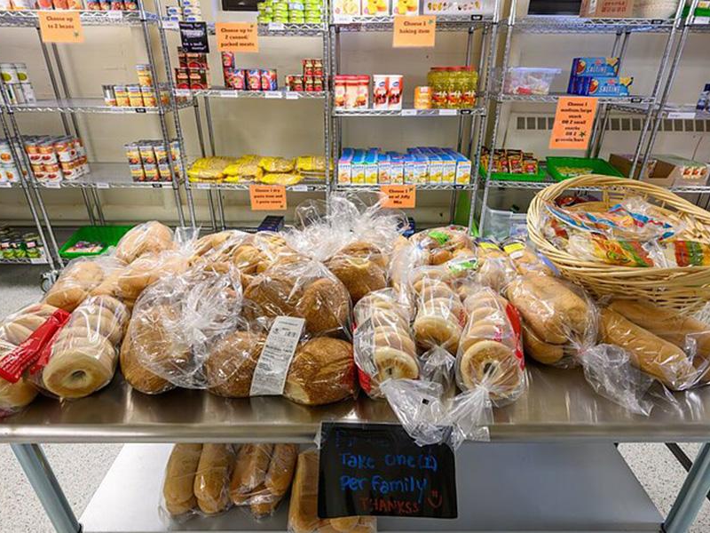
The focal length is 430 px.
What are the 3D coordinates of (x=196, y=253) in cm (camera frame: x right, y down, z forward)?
(-37, -3, 102)

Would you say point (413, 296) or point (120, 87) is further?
point (120, 87)

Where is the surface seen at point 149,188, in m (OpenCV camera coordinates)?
(-1.54, -0.58, 3.28)

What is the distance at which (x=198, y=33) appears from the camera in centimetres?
225

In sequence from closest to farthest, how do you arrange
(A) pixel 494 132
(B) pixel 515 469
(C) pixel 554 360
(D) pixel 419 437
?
(D) pixel 419 437 < (C) pixel 554 360 < (B) pixel 515 469 < (A) pixel 494 132

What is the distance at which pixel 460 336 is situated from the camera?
0.76 metres

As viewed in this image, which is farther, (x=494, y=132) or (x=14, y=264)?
(x=14, y=264)

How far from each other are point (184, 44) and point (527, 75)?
1866 mm

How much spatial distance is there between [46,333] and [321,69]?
6.87ft

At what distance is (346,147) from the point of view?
10.3 feet

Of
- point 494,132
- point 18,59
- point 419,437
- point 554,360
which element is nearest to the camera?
point 419,437

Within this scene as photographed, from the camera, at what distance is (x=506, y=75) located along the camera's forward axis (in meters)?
2.34

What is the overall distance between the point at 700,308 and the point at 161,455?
131 cm

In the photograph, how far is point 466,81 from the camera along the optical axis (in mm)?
2328

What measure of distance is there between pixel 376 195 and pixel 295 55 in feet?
3.53

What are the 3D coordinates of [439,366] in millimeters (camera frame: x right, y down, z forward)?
(148, 174, 740)

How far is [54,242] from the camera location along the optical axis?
2.90 m

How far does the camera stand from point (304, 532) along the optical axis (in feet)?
3.02

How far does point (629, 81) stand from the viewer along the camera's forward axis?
7.61 ft

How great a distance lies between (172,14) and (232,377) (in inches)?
97.9

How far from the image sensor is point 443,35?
2759 millimetres

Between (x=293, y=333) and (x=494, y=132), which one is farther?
(x=494, y=132)

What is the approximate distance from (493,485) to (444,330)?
545 millimetres
